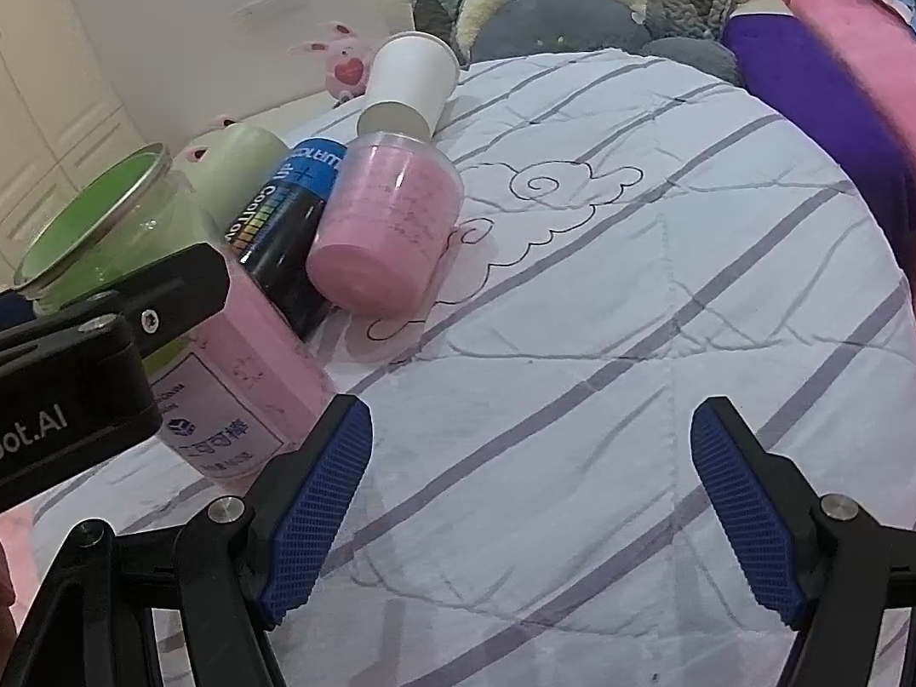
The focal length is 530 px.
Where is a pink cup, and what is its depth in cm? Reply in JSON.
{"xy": [393, 206], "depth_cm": 21.7}
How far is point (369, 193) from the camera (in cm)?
21.8
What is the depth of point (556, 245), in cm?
24.3
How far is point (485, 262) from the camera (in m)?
0.249
